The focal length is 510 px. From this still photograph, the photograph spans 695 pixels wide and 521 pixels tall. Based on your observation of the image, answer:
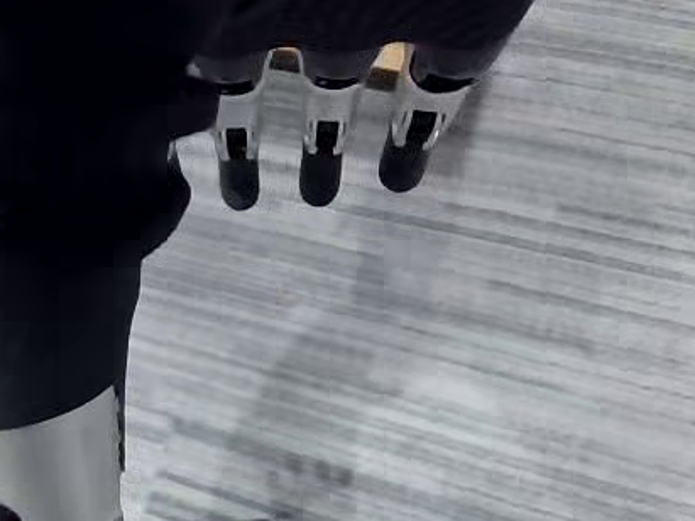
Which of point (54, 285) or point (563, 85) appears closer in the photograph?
point (54, 285)

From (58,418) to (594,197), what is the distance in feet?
2.048

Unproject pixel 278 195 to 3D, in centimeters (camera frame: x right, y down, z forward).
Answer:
(-8.3, -7.6, 60.8)

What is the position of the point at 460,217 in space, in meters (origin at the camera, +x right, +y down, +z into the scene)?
(0.121, -0.045, 0.597)

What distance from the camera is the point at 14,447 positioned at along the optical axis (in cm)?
6.1

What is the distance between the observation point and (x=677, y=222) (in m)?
0.598

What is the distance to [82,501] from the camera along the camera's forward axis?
0.241 feet

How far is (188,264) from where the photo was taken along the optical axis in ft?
1.918

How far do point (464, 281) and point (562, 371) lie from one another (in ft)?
0.425

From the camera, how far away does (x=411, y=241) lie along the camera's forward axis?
0.587m

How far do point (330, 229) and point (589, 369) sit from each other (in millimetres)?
300

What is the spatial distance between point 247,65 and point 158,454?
1.590 ft

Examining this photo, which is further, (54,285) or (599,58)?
(599,58)

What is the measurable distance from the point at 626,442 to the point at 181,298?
1.569ft

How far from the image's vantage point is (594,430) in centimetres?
52.8

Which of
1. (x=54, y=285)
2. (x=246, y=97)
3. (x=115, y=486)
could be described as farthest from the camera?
(x=246, y=97)

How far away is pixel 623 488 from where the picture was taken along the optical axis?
512 mm

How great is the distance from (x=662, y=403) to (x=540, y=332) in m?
0.126

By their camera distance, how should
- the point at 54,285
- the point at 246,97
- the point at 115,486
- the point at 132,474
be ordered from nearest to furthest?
the point at 54,285 → the point at 115,486 → the point at 246,97 → the point at 132,474

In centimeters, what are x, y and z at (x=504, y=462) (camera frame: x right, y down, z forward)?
(15.2, 19.9, 51.5)

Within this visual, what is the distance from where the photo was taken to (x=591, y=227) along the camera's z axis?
1.952 feet

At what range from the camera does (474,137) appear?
0.627 metres

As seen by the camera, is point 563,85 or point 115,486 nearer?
point 115,486
